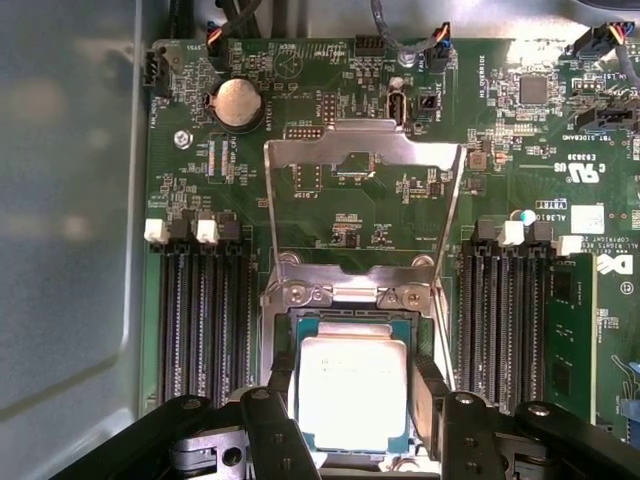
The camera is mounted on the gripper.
Along the viewing direction, how far away is the motherboard at pixel (229, 171)?
roughly 167mm
Along the viewing direction, how far away is the surface at (25, 454)?
roughly 110mm
Along the viewing direction, how far away is the surface at (467, 357)?
roughly 159mm
